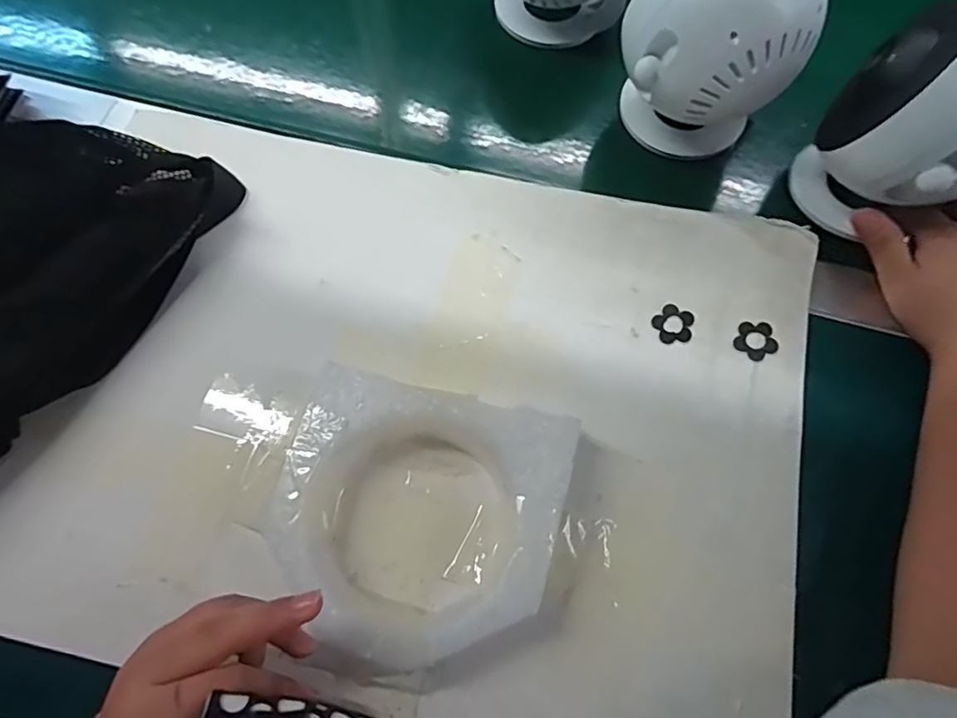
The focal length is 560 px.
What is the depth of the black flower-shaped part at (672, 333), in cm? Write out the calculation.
Opposite edges: (650, 321), (694, 321)
True span ≈ 2.9 cm
Span in pixels = 694 - 650 = 44 px
Depth = focal length × true span / span in pixels = 560 × 2.9 / 44 = 36.9 cm
